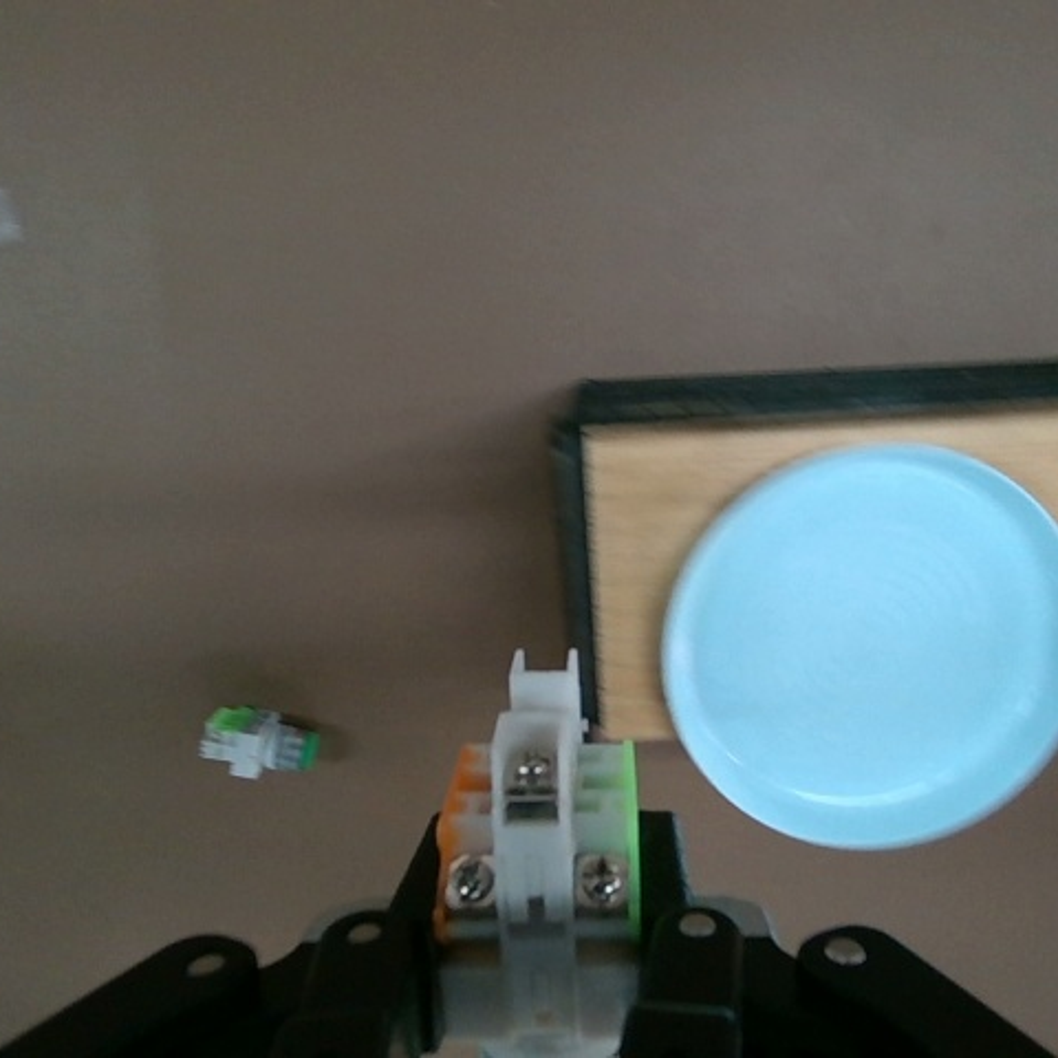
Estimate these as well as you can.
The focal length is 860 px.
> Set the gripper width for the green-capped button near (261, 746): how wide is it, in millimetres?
42 mm
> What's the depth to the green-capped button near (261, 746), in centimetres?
53.1 cm
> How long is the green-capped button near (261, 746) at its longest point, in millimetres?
70 mm
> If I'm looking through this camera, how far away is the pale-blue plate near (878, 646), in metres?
0.387 m
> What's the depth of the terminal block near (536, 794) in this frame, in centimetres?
12.4 cm
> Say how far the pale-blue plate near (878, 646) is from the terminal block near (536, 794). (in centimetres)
29.5 cm
